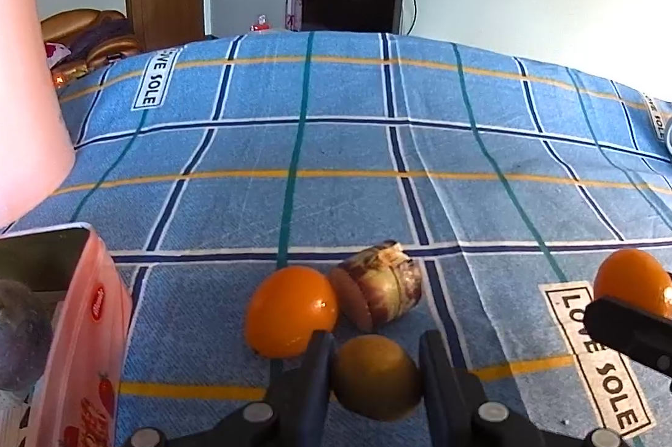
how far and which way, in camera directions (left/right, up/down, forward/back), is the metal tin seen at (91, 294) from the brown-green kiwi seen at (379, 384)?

Left by 11.4 cm, then up by 1.9 cm, then forward by 1.9 cm.

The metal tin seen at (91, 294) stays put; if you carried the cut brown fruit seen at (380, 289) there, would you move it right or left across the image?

Left.

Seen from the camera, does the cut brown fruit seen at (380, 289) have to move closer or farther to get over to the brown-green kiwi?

Closer.

